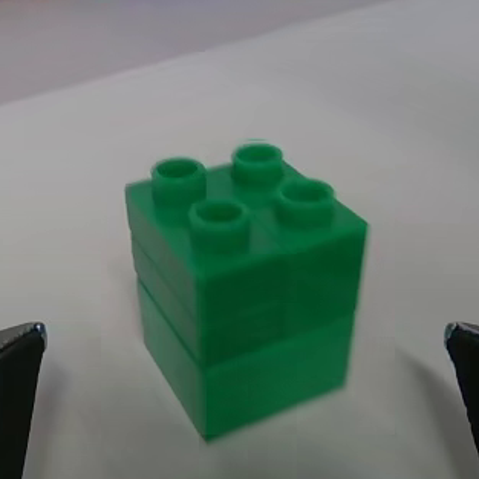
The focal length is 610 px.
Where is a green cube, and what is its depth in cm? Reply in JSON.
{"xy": [245, 291], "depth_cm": 9.2}
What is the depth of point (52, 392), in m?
0.12
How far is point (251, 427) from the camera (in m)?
0.11
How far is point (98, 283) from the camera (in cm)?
14.1
